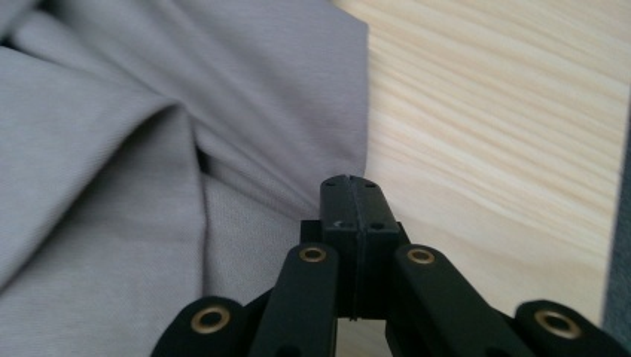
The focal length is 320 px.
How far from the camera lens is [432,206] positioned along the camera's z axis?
12.5 centimetres

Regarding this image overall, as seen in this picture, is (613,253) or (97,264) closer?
(97,264)

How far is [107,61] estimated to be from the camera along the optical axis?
0.405 feet

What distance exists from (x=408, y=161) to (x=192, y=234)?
0.279 ft

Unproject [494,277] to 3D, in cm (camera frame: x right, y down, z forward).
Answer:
(6.6, 3.7, 11.9)

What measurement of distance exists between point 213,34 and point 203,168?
0.05 m

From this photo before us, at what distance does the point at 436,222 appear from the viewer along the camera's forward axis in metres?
0.12

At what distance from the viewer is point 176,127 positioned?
0.10 metres

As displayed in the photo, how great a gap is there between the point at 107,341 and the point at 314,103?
0.301ft

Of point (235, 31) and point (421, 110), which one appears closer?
point (235, 31)

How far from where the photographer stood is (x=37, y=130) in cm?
9.6

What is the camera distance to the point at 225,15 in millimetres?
122

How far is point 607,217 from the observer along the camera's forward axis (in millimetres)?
133

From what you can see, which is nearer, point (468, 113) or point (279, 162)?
point (279, 162)

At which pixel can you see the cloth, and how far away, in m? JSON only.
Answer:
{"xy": [223, 149], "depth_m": 0.110}

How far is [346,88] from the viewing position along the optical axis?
0.375 feet

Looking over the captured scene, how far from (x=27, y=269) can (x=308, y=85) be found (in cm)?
9.9

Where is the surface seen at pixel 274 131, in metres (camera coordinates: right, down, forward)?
(-0.014, -0.016, 0.109)
